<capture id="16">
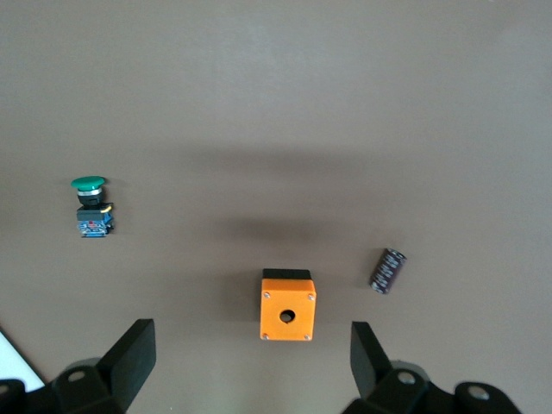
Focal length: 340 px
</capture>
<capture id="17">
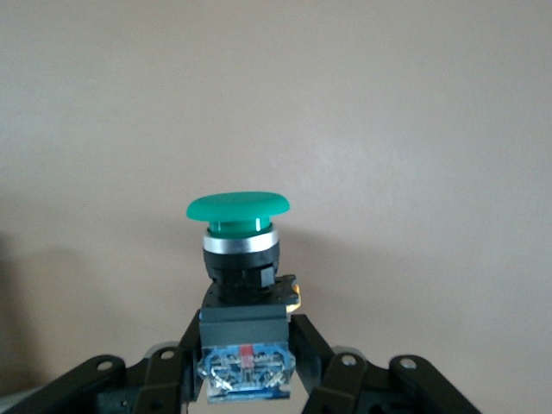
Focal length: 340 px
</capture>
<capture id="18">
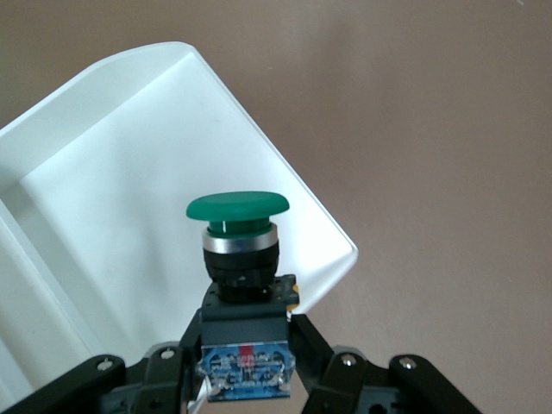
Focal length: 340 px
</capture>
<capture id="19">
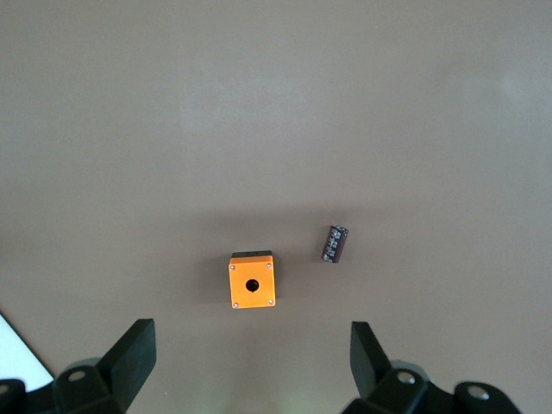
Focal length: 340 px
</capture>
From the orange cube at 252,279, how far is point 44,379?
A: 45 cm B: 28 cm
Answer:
A
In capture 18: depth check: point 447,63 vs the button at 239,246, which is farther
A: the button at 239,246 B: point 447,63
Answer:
B
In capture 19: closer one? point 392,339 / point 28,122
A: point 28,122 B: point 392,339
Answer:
A
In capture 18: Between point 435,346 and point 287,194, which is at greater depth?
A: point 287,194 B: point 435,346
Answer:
B
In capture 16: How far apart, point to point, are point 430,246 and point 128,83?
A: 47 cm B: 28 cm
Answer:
A
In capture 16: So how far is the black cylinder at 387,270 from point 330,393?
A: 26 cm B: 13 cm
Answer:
A
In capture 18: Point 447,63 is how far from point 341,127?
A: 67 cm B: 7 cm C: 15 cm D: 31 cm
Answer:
C
